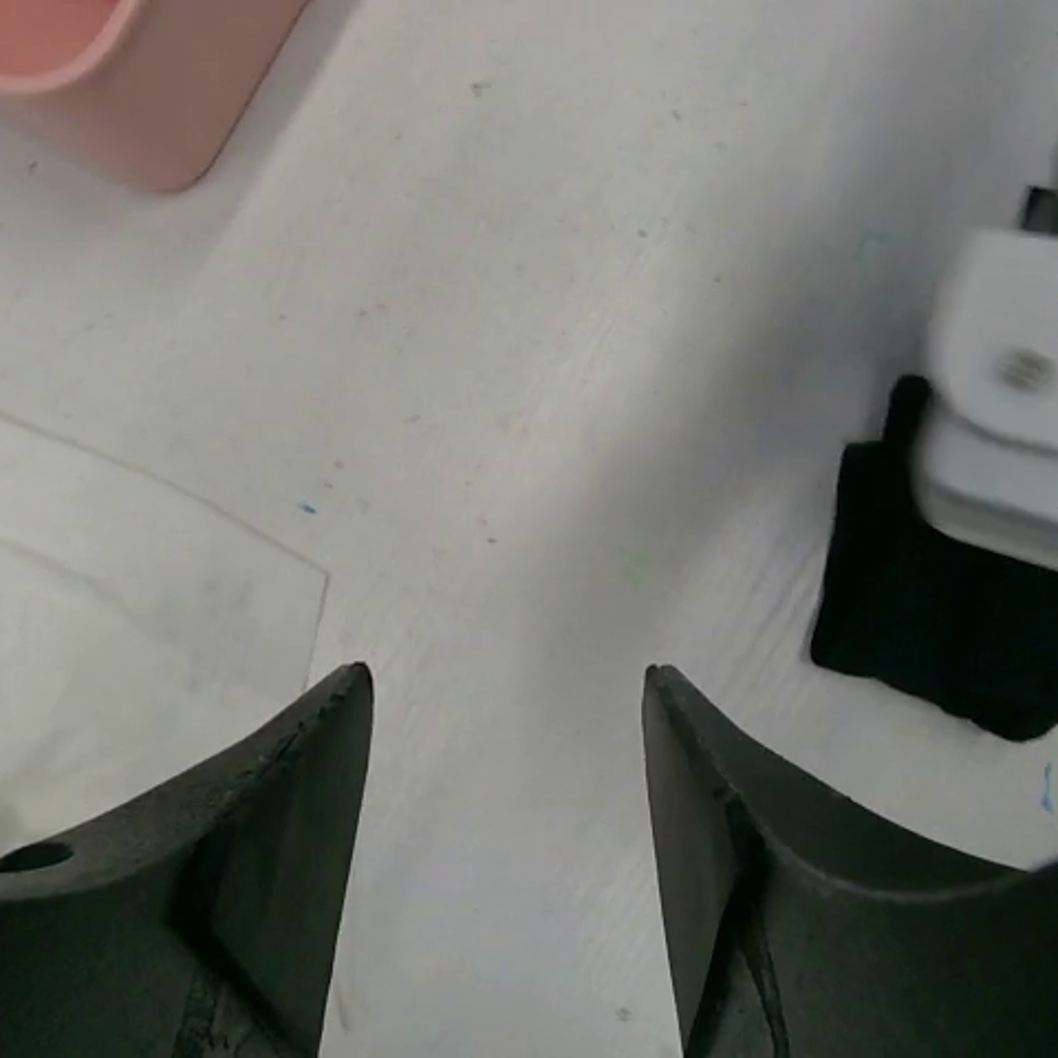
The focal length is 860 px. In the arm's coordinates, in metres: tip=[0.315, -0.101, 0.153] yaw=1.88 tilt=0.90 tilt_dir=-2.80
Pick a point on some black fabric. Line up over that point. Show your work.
Black fabric: at (992, 638)
Spot straight below the gripper: (545, 631)
Offset right in the image: about 0.138 m
Offset up in the image: about 0.000 m
Image right, in the arm's axes = (cos(yaw), sin(yaw)) = (cos(1.88), sin(1.88)) = (-0.304, 0.953)
Image up, in the arm's axes = (-sin(yaw), cos(yaw)) = (-0.953, -0.304)
Move = offset right * image right + offset up * image up = 0.138 * (-0.304, 0.953) + 0.000 * (-0.953, -0.304) = (-0.042, 0.132) m
New position = tip + move = (0.315, -0.101) + (-0.042, 0.132) = (0.273, 0.031) m
Length of the move = sqrt((-0.042)^2 + 0.132^2) = 0.139 m
Lined up to begin with (within 0.02 m)? 0.139 >= 0.02, so no
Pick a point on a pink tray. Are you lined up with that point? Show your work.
Pink tray: at (139, 82)
Spot straight below the gripper: (545, 631)
Offset right in the image: about -0.110 m
Offset up in the image: about 0.154 m
Image right, in the arm's axes = (cos(yaw), sin(yaw)) = (cos(1.88), sin(1.88)) = (-0.304, 0.953)
Image up, in the arm's axes = (-sin(yaw), cos(yaw)) = (-0.953, -0.304)
Move = offset right * image right + offset up * image up = -0.110 * (-0.304, 0.953) + 0.154 * (-0.953, -0.304) = (-0.113, -0.152) m
New position = tip + move = (0.315, -0.101) + (-0.113, -0.152) = (0.202, -0.253) m
Length of the move = sqrt((-0.113)^2 + (-0.152)^2) = 0.189 m
Lined up (within 0.02 m)? 0.189 >= 0.02, so no
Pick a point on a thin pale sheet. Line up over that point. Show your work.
Thin pale sheet: at (62, 629)
Spot straight below the gripper: (545, 631)
Offset right in the image: about -0.162 m
Offset up in the image: about 0.000 m
Image right, in the arm's axes = (cos(yaw), sin(yaw)) = (cos(1.88), sin(1.88)) = (-0.304, 0.953)
Image up, in the arm's axes = (-sin(yaw), cos(yaw)) = (-0.953, -0.304)
Move = offset right * image right + offset up * image up = -0.162 * (-0.304, 0.953) + 0.000 * (-0.953, -0.304) = (0.049, -0.154) m
New position = tip + move = (0.315, -0.101) + (0.049, -0.154) = (0.364, -0.255) m
Length of the move = sqrt(0.049^2 + (-0.154)^2) = 0.162 m
Lined up to begin with (within 0.02 m)? 0.162 >= 0.02, so no
